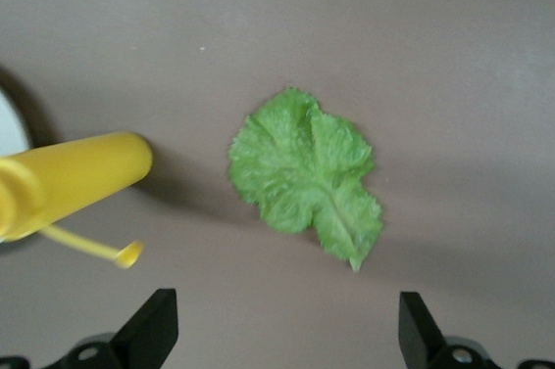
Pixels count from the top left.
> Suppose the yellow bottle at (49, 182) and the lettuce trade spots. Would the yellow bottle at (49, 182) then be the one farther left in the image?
no
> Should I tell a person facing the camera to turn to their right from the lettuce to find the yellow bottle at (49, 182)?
yes
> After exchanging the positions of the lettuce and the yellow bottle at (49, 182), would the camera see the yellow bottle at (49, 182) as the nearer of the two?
no
